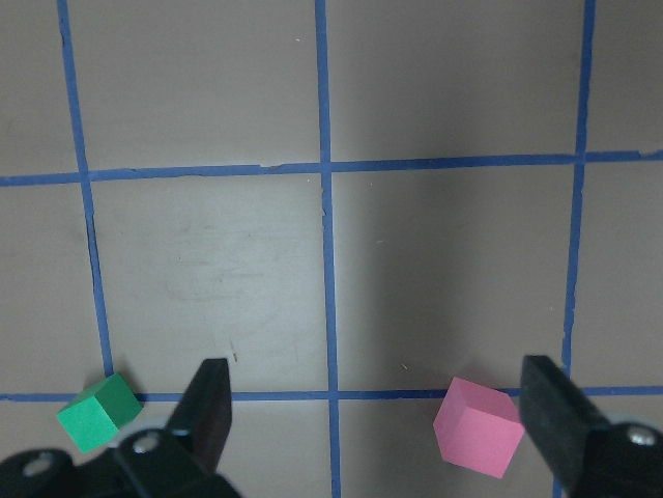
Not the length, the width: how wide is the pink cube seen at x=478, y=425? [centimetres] about 8.3 centimetres
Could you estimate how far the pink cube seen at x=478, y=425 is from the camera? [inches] about 17.5 inches
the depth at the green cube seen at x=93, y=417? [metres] about 0.469 metres
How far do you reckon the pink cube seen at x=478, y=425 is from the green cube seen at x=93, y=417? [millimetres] about 366 millimetres
